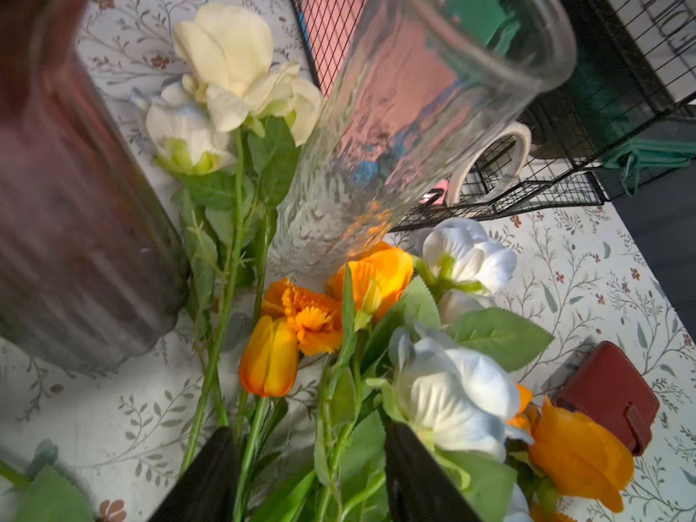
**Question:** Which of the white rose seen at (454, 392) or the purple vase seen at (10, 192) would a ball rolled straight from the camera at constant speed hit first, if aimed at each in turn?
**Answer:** the purple vase

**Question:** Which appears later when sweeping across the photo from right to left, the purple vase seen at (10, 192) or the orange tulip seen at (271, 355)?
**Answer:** the purple vase

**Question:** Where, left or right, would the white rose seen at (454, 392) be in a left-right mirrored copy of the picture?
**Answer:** left

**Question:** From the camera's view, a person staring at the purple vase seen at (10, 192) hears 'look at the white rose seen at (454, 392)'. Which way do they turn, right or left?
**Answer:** right

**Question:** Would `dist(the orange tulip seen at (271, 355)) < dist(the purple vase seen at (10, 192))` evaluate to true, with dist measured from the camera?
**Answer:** no

